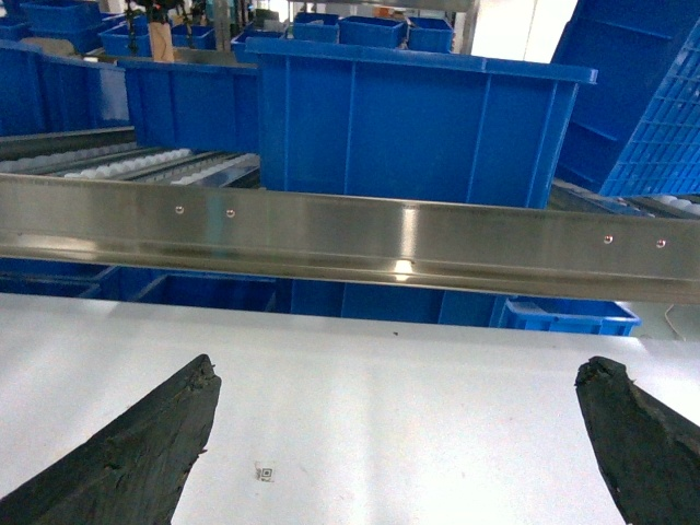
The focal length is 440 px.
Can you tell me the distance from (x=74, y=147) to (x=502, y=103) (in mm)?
851

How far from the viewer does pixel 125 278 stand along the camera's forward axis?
1255 millimetres

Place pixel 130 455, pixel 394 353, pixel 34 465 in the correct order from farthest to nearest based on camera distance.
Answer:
1. pixel 394 353
2. pixel 34 465
3. pixel 130 455

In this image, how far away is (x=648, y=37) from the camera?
1.708ft

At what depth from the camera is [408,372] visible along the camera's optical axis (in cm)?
49.7

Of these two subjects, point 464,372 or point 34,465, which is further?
point 464,372

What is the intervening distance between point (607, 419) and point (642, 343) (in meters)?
0.597

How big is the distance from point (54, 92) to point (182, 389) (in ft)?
3.566

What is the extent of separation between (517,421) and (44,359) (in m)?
0.513

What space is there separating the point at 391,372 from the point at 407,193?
0.664 ft

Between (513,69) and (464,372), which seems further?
(464,372)

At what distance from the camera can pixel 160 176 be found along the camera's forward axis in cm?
76.3

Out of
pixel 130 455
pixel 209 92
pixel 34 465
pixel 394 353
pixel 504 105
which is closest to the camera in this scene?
pixel 130 455

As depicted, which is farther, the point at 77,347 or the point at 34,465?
the point at 77,347

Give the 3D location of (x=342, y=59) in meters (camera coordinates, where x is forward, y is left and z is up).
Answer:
(0.423, 0.013, 0.204)

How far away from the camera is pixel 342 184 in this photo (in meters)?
0.480

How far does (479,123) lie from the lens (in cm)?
45.1

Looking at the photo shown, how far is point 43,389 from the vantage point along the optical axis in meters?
0.443

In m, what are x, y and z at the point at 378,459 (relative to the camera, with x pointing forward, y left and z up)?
(0.396, -0.020, -0.172)

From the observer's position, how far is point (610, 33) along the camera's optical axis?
561 millimetres

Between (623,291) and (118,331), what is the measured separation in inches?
23.73

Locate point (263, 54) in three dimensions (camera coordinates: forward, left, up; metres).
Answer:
(0.428, 0.092, 0.212)

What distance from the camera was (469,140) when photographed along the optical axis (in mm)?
460
